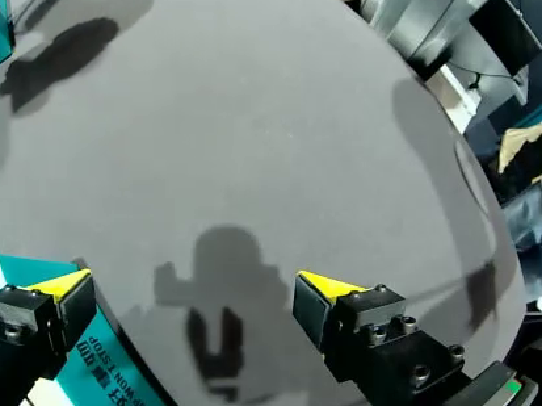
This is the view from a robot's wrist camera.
Prompt: What depth would a depth sensor at the camera report for point (259, 67)?
(A) 0.21 m (B) 0.08 m (C) 0.36 m (D) 0.13 m
Response: C

Prompt: Report the depth value at point (118, 113).
(A) 0.20 m (B) 0.14 m (C) 0.10 m (D) 0.30 m
Response: D

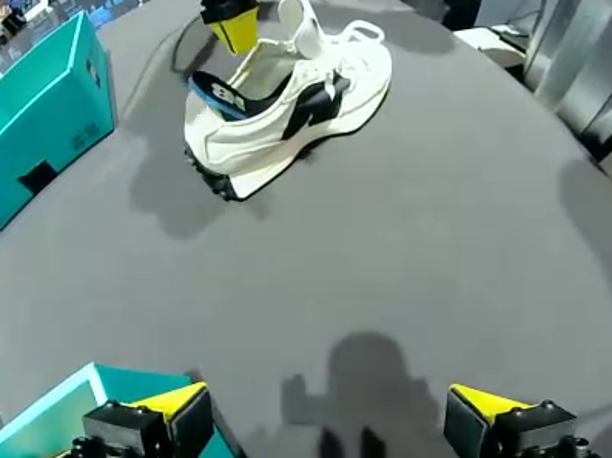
Prompt: What depth would a depth sensor at the camera report for point (116, 414)?
(A) 0.06 m (B) 0.09 m
Response: A

Prompt: Report the depth value at point (503, 443).
(A) 0.03 m (B) 0.05 m (C) 0.02 m (D) 0.10 m
Response: B

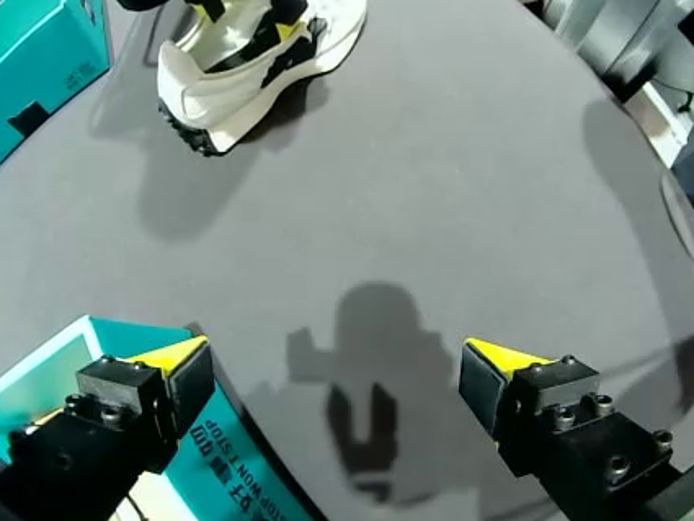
Prompt: What depth would a depth sensor at the camera report for point (588, 33)?
(A) 1.08 m (B) 0.51 m
Response: B

Prompt: Report the depth value at point (533, 480).
(A) 0.25 m (B) 0.13 m
Response: A

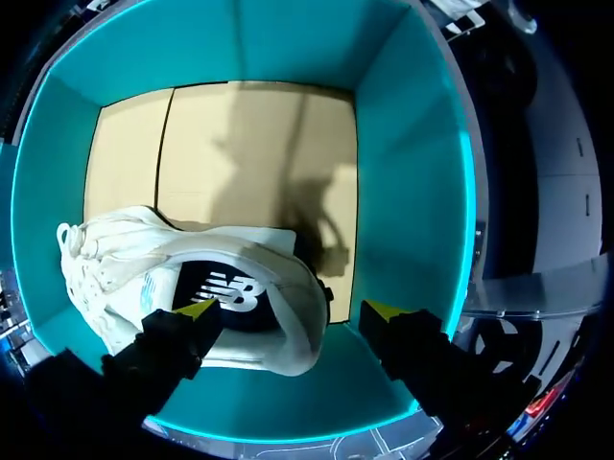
Prompt: What depth would a depth sensor at the camera report for point (247, 159)?
(A) 0.19 m (B) 0.12 m
Response: A

Prompt: Report the depth value at point (320, 128).
(A) 0.07 m (B) 0.19 m (C) 0.12 m (D) 0.04 m
Response: B

